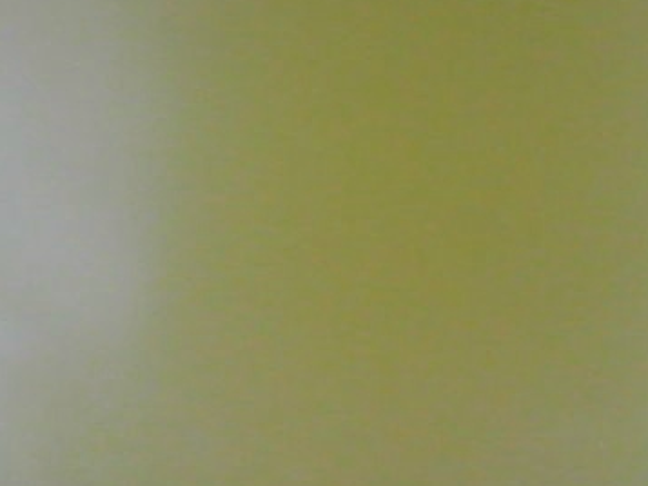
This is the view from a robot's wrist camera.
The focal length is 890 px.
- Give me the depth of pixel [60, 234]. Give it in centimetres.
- ~9.3 centimetres.
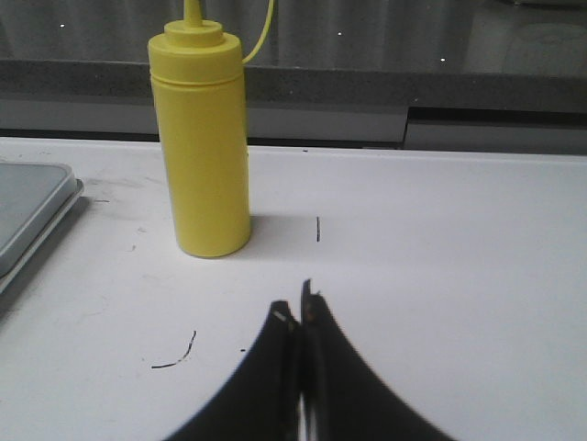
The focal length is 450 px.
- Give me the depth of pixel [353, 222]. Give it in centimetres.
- ~41.5 centimetres.
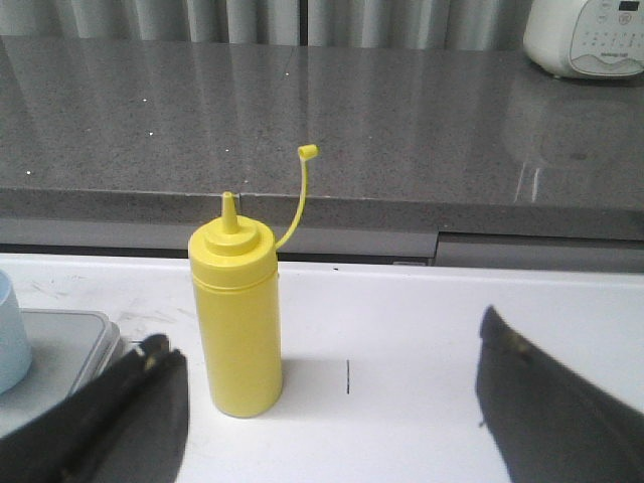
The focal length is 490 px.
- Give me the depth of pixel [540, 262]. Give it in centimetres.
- ~58.7 centimetres.
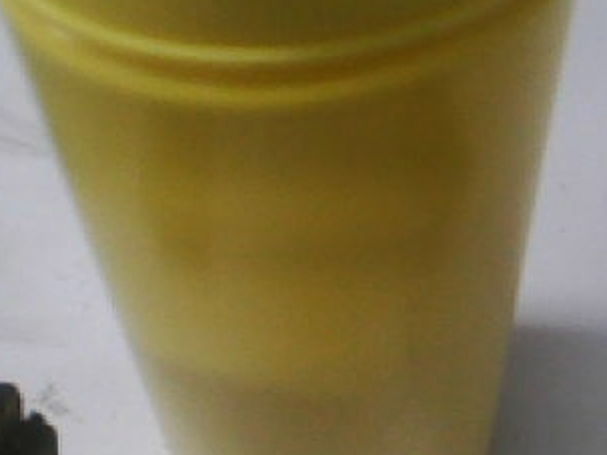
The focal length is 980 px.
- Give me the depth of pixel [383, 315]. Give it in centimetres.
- ~12.2 centimetres.
